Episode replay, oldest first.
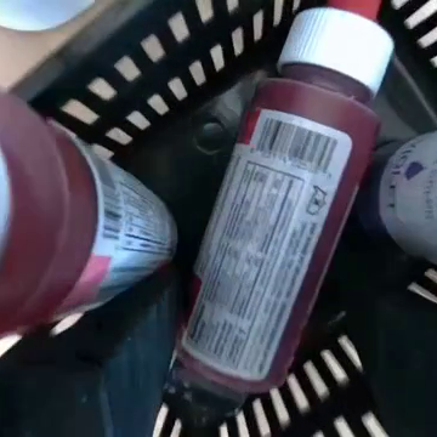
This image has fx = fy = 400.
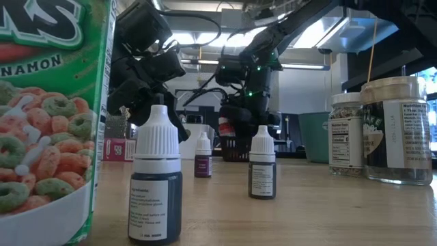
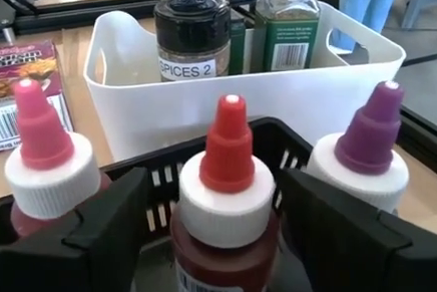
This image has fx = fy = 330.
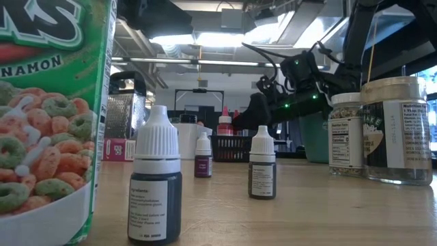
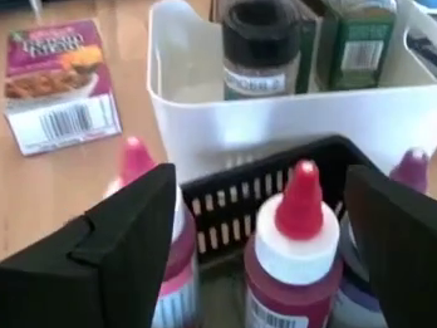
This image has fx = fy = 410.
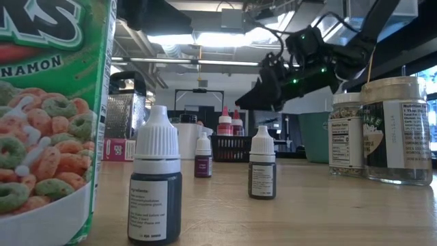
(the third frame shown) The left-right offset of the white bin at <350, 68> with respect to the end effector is 3 inches to the right.
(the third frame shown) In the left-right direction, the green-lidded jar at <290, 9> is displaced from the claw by 3 inches to the right.
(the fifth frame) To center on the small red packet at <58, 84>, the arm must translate left.
